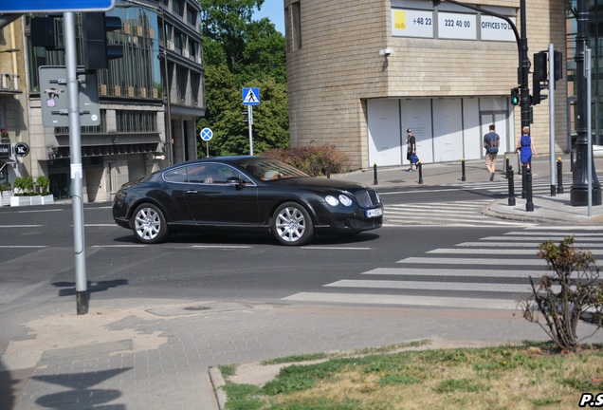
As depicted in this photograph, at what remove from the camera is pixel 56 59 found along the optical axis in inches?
2099

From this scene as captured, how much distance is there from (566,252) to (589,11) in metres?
43.1

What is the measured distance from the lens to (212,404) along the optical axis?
255 inches

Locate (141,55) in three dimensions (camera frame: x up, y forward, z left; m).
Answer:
(10.69, 63.50, 11.43)

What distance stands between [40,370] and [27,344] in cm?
136

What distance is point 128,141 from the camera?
2383 inches

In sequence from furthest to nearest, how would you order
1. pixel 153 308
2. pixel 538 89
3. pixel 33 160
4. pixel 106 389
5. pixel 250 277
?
pixel 33 160 > pixel 538 89 > pixel 250 277 > pixel 153 308 > pixel 106 389

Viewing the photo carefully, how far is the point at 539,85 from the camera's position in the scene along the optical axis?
77.2 feet

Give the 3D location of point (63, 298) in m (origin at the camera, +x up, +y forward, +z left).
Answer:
(-1.27, 12.10, 3.24)

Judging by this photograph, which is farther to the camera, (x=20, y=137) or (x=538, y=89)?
(x=20, y=137)

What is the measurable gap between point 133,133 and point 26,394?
5482 cm

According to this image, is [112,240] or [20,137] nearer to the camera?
[112,240]

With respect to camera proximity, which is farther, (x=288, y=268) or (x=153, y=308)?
(x=288, y=268)

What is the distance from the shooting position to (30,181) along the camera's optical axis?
44.5m

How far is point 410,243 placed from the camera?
623 inches

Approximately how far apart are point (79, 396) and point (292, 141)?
38.0 m

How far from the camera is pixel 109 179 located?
5900cm

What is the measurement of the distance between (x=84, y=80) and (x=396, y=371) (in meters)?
5.60

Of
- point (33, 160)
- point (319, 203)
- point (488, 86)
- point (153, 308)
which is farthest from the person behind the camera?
point (33, 160)

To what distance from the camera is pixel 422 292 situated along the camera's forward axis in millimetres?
11062

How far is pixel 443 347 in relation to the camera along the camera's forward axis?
25.2 ft

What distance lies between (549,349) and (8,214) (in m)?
20.5

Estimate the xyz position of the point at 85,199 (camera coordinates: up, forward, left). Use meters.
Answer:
(0.34, 58.19, 14.15)
